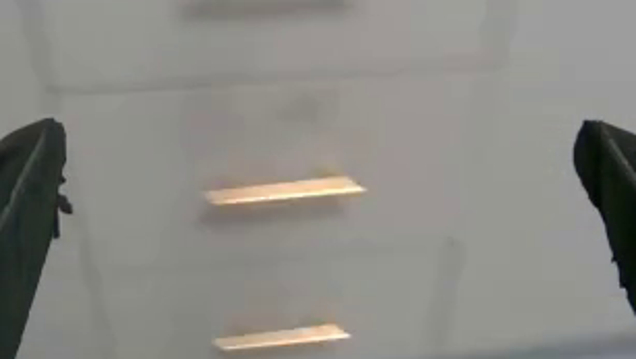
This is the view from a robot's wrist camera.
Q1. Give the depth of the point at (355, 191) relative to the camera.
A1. approx. 72 cm

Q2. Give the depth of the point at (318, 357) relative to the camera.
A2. approx. 95 cm

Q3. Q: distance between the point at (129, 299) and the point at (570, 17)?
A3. approx. 55 cm

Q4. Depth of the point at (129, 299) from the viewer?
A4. approx. 77 cm

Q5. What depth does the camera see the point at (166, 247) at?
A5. approx. 73 cm

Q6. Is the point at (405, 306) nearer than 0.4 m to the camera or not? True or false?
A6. false

